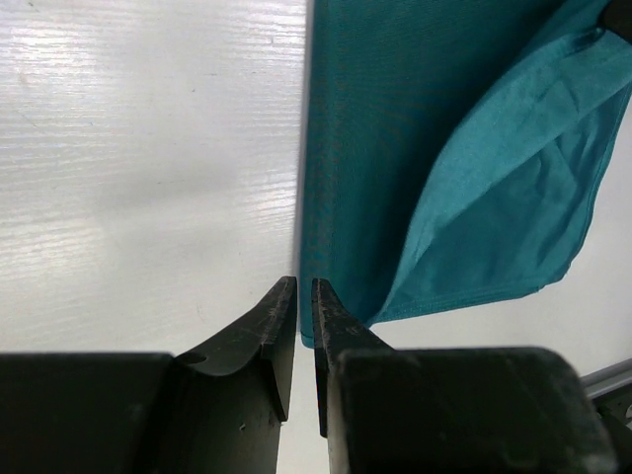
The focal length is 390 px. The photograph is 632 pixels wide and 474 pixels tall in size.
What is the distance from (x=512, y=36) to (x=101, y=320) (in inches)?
10.81

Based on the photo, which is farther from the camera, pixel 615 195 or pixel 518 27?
pixel 615 195

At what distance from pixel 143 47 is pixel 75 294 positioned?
12.1 cm

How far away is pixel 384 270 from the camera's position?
252 mm

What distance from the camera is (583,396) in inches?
1.27

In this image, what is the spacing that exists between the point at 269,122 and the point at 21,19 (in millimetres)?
102

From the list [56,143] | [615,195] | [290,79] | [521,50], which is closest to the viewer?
[56,143]

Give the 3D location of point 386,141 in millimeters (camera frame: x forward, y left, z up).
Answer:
(217, -38, 57)

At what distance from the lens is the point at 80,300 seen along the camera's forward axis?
0.191 m

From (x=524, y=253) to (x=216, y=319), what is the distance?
0.235 m

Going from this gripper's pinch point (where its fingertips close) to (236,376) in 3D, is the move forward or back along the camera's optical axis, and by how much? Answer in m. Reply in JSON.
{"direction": "back", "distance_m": 0.093}

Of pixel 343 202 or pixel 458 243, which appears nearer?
pixel 343 202

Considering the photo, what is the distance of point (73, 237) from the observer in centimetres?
17.9

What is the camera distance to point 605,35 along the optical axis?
0.168 m

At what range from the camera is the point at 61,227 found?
6.91 inches

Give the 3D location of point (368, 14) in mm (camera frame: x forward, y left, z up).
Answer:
(186, -24, 111)

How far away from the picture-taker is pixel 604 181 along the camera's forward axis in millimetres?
305

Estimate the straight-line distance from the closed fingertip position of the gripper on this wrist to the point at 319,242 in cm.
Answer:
7.9

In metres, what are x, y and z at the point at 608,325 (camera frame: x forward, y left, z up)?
(0.400, -0.304, -0.087)

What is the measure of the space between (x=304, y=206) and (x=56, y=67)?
0.126 metres

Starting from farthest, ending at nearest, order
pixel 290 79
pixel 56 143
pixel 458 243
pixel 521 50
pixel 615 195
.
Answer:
pixel 615 195
pixel 458 243
pixel 521 50
pixel 290 79
pixel 56 143

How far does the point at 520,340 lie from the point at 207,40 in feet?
1.134

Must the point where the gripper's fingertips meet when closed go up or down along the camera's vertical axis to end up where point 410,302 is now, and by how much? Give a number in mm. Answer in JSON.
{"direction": "down", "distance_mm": 26}

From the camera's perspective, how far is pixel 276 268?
22.6 centimetres

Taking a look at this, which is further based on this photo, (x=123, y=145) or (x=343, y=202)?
(x=343, y=202)

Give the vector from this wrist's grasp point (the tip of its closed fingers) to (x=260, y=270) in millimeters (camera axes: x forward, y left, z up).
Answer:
(73, 28, 0)

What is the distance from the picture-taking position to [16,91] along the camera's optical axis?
0.151 metres
